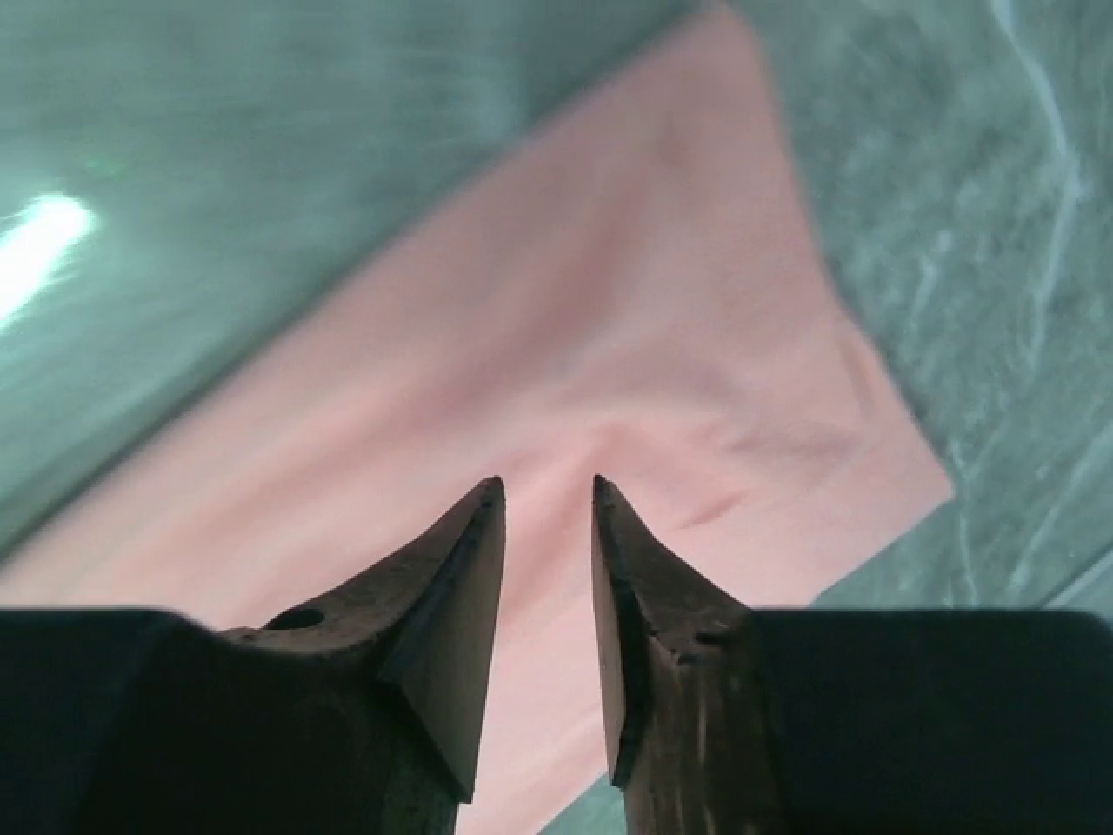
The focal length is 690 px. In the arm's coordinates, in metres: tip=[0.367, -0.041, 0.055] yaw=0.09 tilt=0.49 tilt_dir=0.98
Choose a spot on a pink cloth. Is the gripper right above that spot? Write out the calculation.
Pink cloth: at (619, 312)
Where the gripper would land: (503, 413)
Offset right in the picture ≈ 0.033 m
Offset up in the picture ≈ 0.025 m
Picture right, in the arm's axes = (cos(yaw), sin(yaw)) = (cos(0.09), sin(0.09)) = (0.996, 0.090)
Picture up, in the arm's axes = (-sin(yaw), cos(yaw)) = (-0.090, 0.996)
Move = offset right × picture right + offset up × picture up = 0.033 × (0.996, 0.090) + 0.025 × (-0.090, 0.996) = (0.031, 0.028) m
New position = tip + move = (0.367, -0.041) + (0.031, 0.028) = (0.398, -0.013) m
Distance to move = √(0.031² + 0.028²) = 0.042 m
Lined up (within 0.02 m)? 0.042 ≥ 0.02, so no
